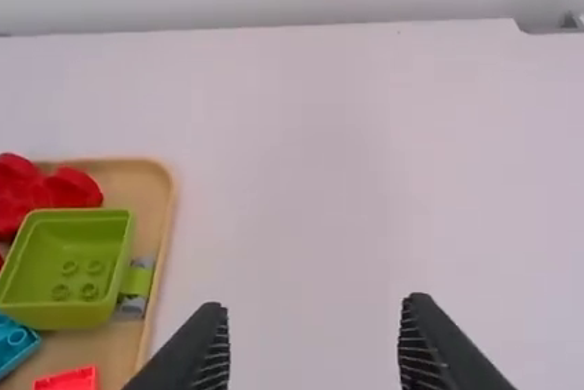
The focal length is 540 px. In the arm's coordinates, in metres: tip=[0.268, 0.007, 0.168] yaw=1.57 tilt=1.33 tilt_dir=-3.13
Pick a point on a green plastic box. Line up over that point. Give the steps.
Green plastic box: at (64, 270)
Spot straight below the gripper: below the picture
Offset right in the picture ≈ -0.153 m
Offset up in the picture ≈ 0.138 m
Picture right, in the arm's axes = (cos(yaw), sin(yaw)) = (cos(1.57), sin(1.57)) = (0.001, 1.000)
Picture up, in the arm's axes = (-sin(yaw), cos(yaw)) = (-1.000, 0.001)
Move = offset right × picture right + offset up × picture up = -0.153 × (0.001, 1.000) + 0.138 × (-1.000, 0.001) = (-0.138, -0.153) m
Goal = tip + move = (0.268, 0.007) + (-0.138, -0.153) = (0.130, -0.146) m
Distance to move = √((-0.138)² + (-0.153)²) = 0.206 m
Lined up already (within 0.02 m)? 0.206 ≥ 0.02, so no
